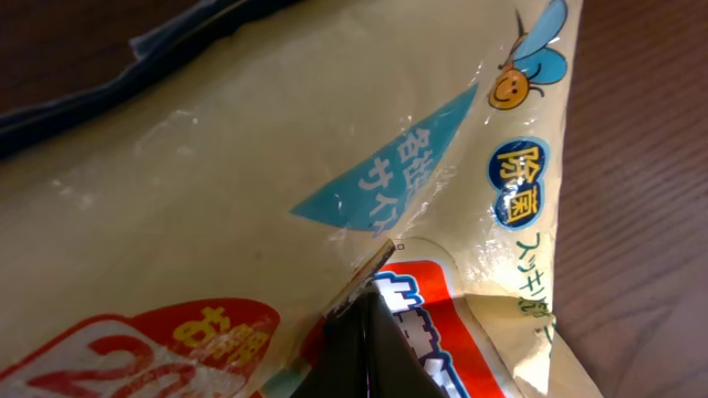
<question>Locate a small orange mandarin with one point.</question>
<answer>I can't find the small orange mandarin in this picture.</answer>
